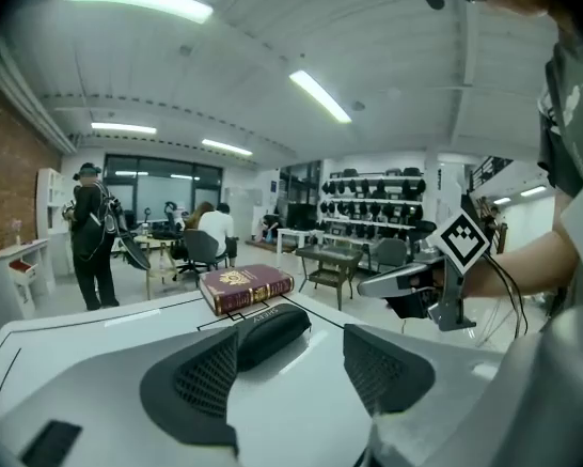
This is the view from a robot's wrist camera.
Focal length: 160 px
Looking at this photo, what's the depth of the point at x=337, y=200? Use feet.
Somewhere near 10.5 feet.
What's the range from the camera to the case at x=270, y=331? Use feet.
The depth is 0.7 feet.
From the camera's viewpoint, is the point at x=213, y=257 closer in than the point at x=260, y=357? Return a boolean.
false
Give the depth of the point at x=231, y=198 relative to the camera. Use feet.
16.2 feet from the camera.
depth from camera for the point at x=227, y=192
Use feet.
Looks like 16.1 feet.
I wonder if the point at x=245, y=252 is further away from the camera than the point at x=428, y=143. Return a boolean.
true
